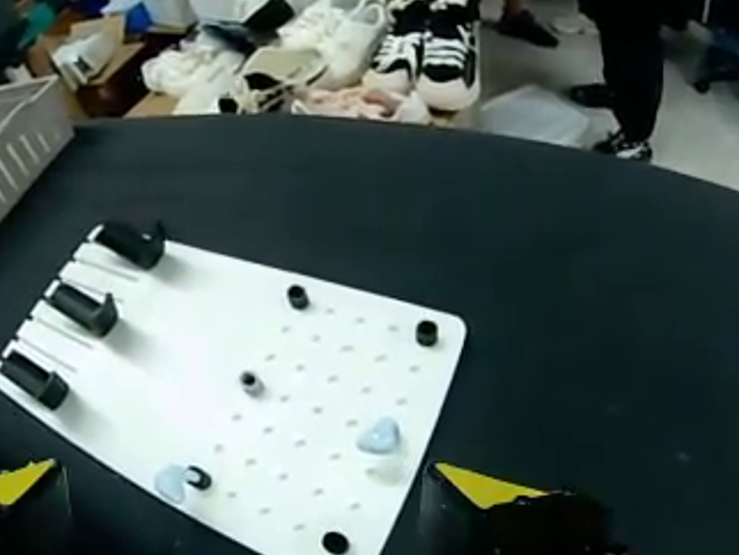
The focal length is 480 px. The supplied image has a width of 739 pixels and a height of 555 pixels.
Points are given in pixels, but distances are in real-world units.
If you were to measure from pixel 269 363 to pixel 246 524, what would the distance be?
0.302ft

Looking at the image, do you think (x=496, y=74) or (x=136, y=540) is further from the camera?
(x=496, y=74)

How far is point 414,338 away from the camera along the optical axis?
0.271 meters

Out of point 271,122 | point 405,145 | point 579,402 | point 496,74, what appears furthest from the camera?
point 496,74

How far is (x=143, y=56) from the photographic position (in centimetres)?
163.7

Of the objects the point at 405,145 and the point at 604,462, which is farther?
the point at 405,145

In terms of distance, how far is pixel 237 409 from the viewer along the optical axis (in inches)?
9.91

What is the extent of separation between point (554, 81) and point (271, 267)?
1.803 meters

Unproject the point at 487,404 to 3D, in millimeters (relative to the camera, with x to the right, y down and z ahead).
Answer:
(66, 67, 252)

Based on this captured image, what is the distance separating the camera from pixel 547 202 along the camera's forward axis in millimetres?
336

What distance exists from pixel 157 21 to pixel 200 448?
2.070 metres

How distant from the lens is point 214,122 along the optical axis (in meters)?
0.442

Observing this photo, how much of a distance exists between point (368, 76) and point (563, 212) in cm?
61.4

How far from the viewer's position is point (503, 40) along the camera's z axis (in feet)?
6.393

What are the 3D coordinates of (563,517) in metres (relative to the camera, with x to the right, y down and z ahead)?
(0.037, 0.041, 0.074)

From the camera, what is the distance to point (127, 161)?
0.423 meters

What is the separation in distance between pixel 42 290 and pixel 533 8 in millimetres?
2626

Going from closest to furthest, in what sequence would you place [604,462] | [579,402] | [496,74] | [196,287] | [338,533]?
1. [338,533]
2. [604,462]
3. [579,402]
4. [196,287]
5. [496,74]

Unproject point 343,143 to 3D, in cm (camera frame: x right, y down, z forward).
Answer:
(-1.9, -11.2, 39.6)

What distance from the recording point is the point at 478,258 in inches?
12.26

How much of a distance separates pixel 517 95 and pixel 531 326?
1.617 m

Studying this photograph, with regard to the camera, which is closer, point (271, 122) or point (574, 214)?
point (574, 214)

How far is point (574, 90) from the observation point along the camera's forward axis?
165.2 cm
